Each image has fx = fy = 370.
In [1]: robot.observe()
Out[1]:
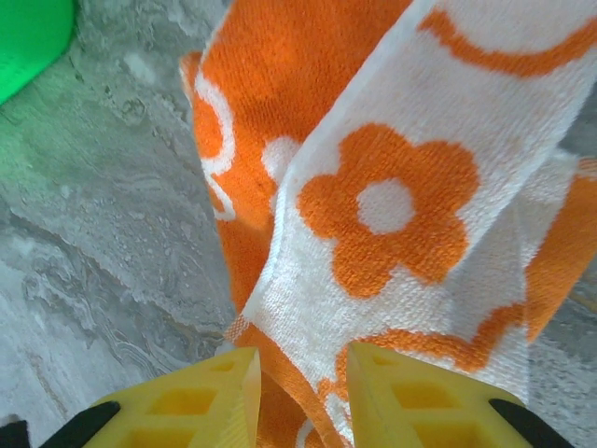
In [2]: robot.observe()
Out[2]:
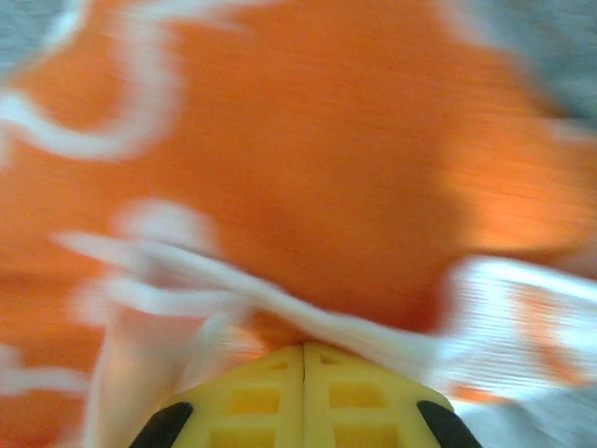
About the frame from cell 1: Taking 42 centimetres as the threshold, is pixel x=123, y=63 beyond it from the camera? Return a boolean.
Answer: false
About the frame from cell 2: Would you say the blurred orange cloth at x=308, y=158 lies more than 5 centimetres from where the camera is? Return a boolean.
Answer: true
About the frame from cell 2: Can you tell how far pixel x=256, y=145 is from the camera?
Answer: Seen from the camera, pixel x=256, y=145 lies at a depth of 11.2 centimetres.
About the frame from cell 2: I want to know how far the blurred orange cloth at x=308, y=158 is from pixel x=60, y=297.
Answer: Measured point to point, the blurred orange cloth at x=308, y=158 and pixel x=60, y=297 are 9.7 centimetres apart.
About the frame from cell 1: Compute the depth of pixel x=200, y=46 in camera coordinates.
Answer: The range from the camera to pixel x=200, y=46 is 19.6 centimetres.
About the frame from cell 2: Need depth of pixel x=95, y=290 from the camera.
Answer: Along the camera's viewing axis, pixel x=95, y=290 is 12.2 centimetres out.
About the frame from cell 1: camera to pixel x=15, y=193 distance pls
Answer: Pixel x=15, y=193 lies at roughly 30.5 centimetres from the camera.
